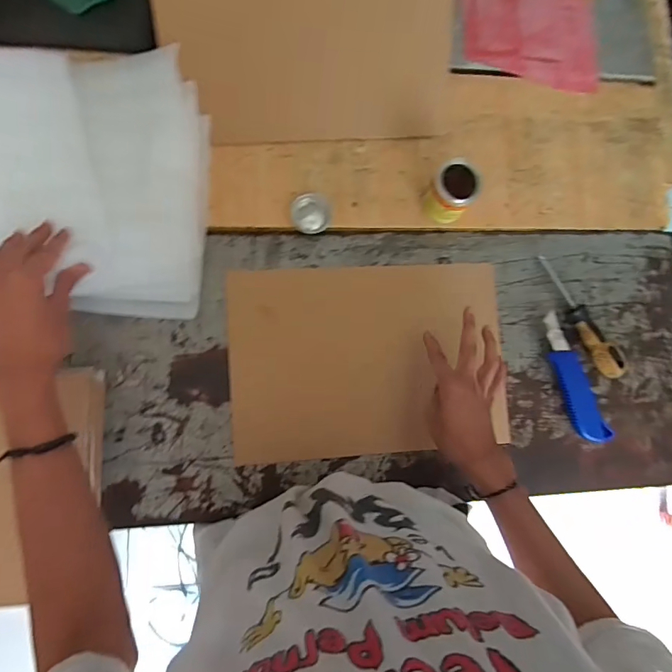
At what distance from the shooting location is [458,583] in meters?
0.298

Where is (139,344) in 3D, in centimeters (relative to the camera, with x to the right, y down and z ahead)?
(-23.0, 1.1, 54.3)

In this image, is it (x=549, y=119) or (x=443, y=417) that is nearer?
(x=443, y=417)

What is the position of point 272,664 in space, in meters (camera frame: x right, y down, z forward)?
(-0.035, 0.179, 0.241)

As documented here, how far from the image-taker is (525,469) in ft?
1.869

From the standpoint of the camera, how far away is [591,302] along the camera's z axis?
0.614m

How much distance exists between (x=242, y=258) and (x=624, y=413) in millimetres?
529

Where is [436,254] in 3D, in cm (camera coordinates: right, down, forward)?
(12.9, -10.4, 60.6)

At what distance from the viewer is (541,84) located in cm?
65.6

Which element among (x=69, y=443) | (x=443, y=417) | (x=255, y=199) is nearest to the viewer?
(x=69, y=443)

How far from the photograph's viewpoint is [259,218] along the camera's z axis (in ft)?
1.891

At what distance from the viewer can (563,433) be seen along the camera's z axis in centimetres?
58.2

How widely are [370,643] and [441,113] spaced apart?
1.939 ft

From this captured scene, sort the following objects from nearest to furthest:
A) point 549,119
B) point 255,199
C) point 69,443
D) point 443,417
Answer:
point 69,443, point 443,417, point 255,199, point 549,119

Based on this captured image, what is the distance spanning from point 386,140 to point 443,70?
0.347 ft

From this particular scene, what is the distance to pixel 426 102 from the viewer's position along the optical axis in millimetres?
598

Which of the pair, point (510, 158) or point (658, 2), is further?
point (658, 2)

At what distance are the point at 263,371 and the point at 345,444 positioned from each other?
5.60 inches

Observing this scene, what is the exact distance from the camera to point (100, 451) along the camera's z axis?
0.507 metres

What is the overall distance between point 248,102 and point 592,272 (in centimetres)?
49.4

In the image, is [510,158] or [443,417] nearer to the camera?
[443,417]

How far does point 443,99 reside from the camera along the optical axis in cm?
60.3

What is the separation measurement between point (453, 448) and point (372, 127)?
1.339 feet
